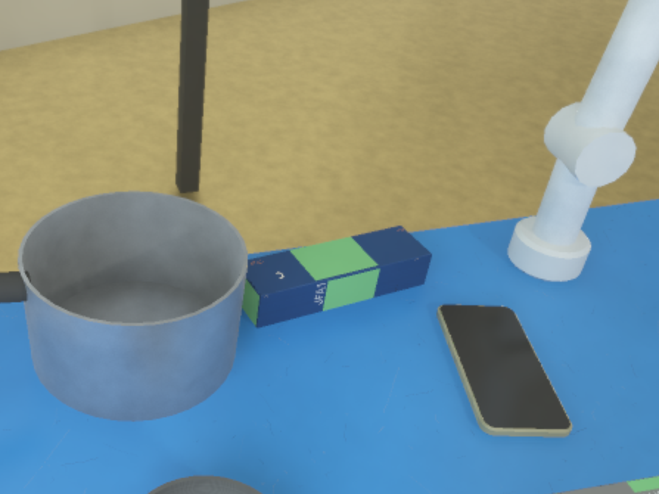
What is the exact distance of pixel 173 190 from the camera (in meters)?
2.586

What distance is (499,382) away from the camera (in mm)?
638

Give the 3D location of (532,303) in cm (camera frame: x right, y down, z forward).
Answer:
(18.6, 5.2, 74.7)

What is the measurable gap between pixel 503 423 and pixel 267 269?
22.5 centimetres

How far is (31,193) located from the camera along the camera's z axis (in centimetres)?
245.0

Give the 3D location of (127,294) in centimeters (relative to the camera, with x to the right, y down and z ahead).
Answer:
(-17.7, 4.2, 66.3)

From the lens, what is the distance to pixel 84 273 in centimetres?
64.8

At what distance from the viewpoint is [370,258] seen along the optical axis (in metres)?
0.703

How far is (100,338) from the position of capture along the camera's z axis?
50.3 cm

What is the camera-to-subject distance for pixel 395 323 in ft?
2.271

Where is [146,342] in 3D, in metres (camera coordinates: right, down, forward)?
(-0.123, 0.065, 0.510)

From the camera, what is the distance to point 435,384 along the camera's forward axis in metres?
0.637

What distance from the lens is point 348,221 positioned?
8.467ft

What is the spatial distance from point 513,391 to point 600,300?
0.604 feet

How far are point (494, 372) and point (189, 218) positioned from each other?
0.278 meters
